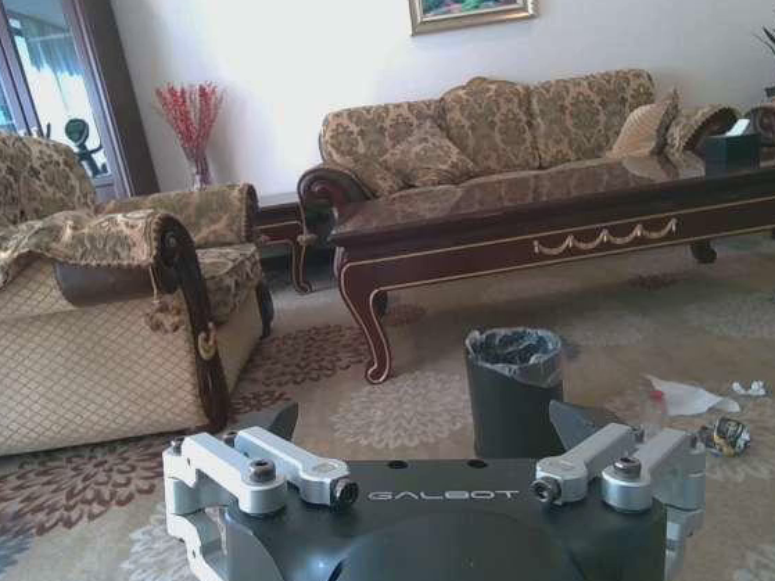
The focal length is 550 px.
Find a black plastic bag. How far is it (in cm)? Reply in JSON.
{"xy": [513, 348], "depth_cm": 134.0}
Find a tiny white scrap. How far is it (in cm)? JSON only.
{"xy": [753, 390], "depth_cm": 137.9}
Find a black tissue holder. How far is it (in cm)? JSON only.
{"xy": [732, 147], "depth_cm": 183.1}
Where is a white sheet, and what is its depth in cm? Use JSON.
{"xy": [685, 398], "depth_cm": 138.3}
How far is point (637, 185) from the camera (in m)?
1.653
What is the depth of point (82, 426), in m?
1.530
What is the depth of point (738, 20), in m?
3.518
